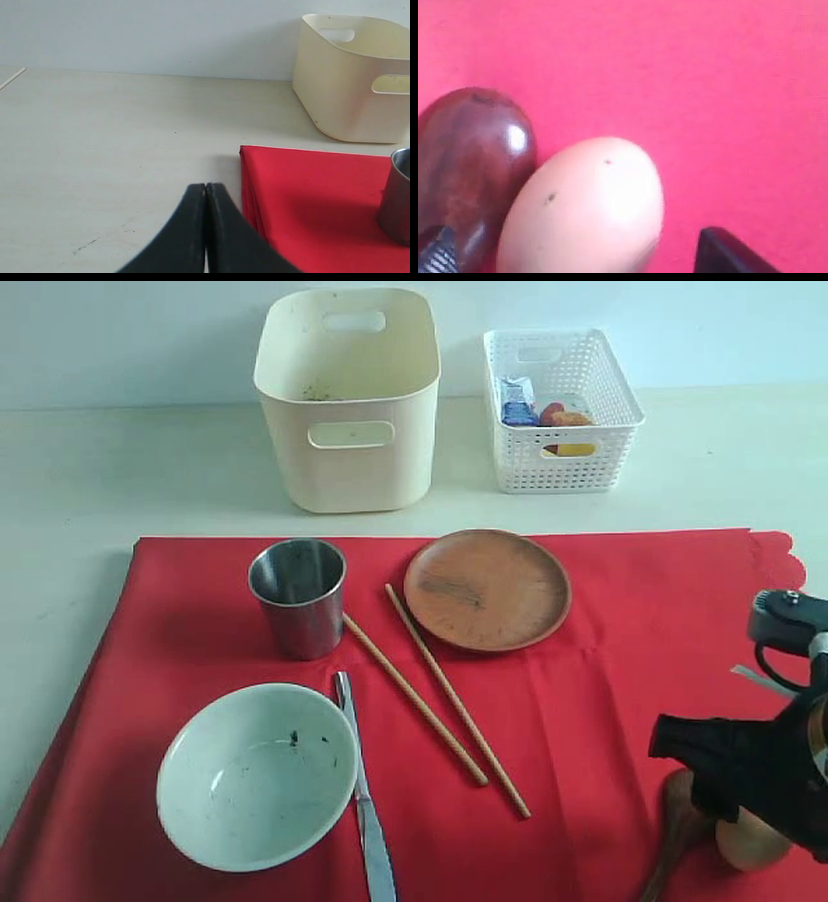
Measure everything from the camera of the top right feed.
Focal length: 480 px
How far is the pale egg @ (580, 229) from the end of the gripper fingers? Approximately 0.009 metres
